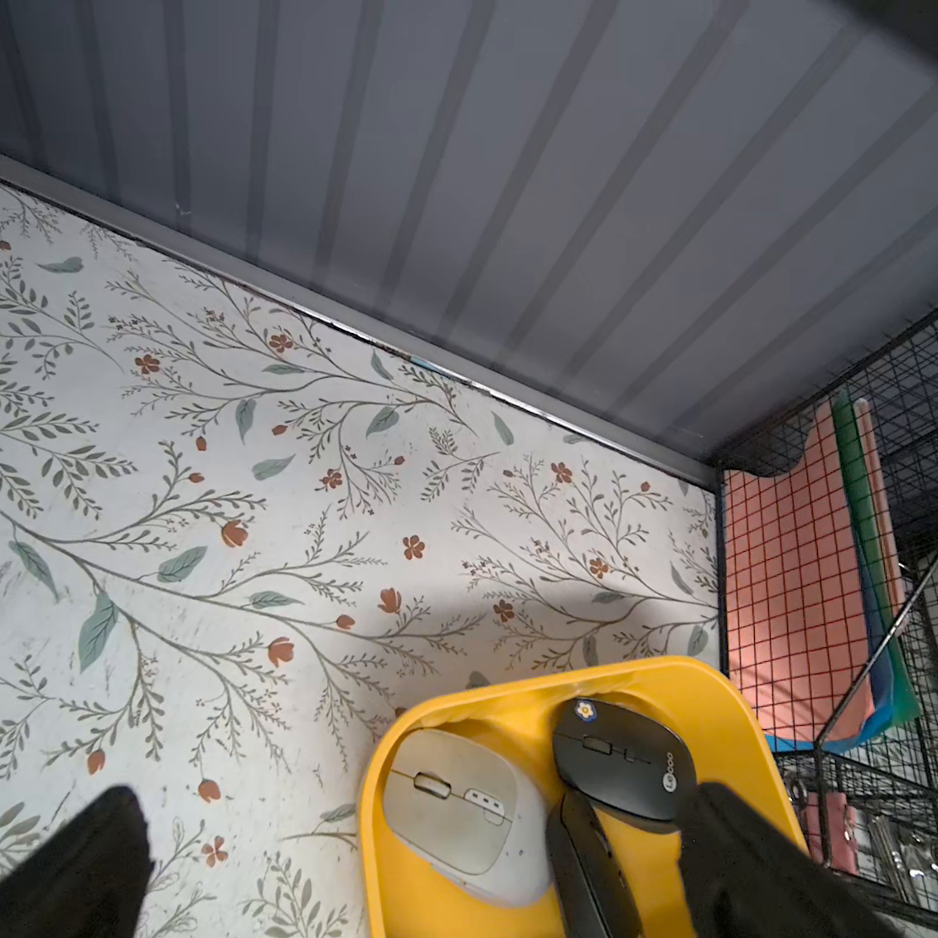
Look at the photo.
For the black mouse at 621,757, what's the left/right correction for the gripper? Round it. It's 13 centimetres to the right.
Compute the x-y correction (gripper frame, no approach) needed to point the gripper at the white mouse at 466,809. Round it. You'd move 3 centimetres to the right and 17 centimetres down.
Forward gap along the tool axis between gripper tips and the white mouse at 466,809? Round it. 12 centimetres more.
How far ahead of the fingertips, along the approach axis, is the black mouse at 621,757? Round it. Roughly 16 centimetres.
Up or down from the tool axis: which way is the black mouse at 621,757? To aim directly at the black mouse at 621,757, the end effector must shift, in its own frame, down.
